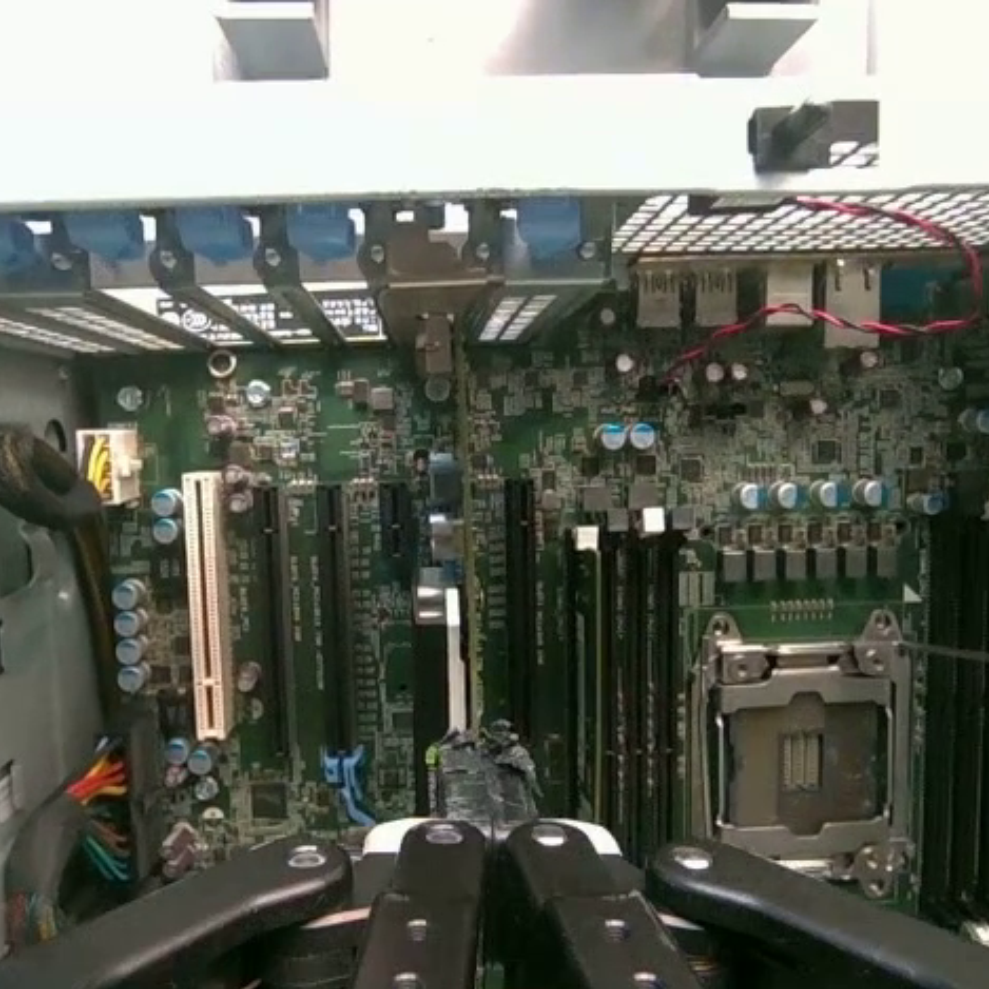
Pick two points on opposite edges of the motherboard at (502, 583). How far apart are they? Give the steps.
Actual size ≈ 29.3 cm
Endpoints: (112, 571), (983, 599)
Size in the image = √((983 − 112)² + (599 − 571)²) = 871 px
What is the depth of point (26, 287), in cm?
16.1
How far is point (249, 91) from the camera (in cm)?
12.0
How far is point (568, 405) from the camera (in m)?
0.273
